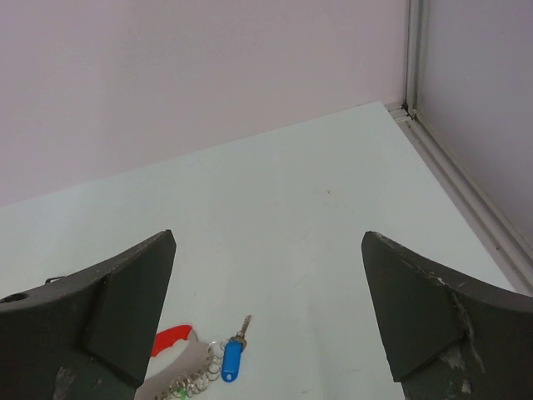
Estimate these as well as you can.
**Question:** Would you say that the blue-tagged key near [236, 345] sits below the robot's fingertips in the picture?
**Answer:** yes

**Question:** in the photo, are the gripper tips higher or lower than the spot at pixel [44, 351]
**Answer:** higher

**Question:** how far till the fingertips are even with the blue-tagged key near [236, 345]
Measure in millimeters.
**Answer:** 39 millimeters

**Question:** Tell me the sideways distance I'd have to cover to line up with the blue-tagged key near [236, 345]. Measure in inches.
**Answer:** 1.7 inches left

